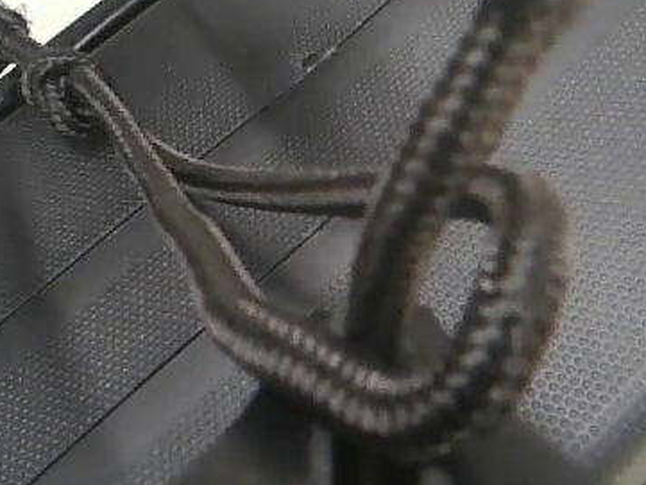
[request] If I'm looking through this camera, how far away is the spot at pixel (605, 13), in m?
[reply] around 0.194 meters
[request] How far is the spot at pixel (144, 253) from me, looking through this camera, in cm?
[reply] around 20.0 centimeters
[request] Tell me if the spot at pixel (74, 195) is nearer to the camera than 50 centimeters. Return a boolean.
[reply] true
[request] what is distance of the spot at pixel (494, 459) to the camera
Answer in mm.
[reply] around 79 millimeters
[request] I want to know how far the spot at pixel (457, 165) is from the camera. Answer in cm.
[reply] around 8.0 centimeters
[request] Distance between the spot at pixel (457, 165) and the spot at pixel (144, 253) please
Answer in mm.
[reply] around 132 millimeters
